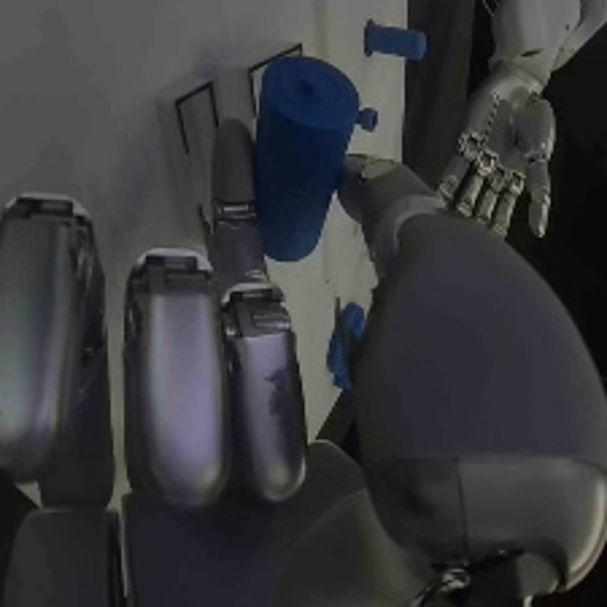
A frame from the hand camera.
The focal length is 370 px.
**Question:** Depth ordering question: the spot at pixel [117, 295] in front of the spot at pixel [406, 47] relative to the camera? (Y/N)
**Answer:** Y

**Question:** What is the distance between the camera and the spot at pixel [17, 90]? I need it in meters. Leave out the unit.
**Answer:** 0.079

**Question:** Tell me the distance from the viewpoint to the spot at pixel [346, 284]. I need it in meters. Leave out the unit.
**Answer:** 0.328

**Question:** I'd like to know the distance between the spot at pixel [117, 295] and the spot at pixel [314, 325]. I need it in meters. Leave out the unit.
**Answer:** 0.183

